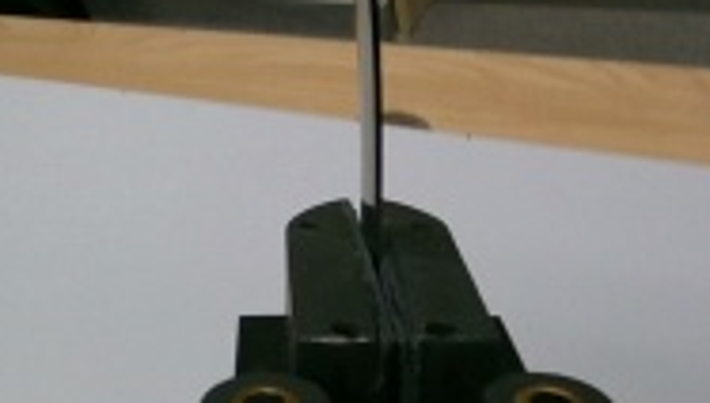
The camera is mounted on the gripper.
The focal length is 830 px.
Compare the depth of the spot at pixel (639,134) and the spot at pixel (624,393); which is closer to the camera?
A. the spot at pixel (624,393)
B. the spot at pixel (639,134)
A
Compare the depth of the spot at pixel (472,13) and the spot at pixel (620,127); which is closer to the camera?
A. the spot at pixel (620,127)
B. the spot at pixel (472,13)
A
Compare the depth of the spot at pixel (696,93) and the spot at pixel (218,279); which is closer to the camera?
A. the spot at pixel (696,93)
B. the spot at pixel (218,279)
B
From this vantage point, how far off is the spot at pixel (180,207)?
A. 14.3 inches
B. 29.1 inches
A
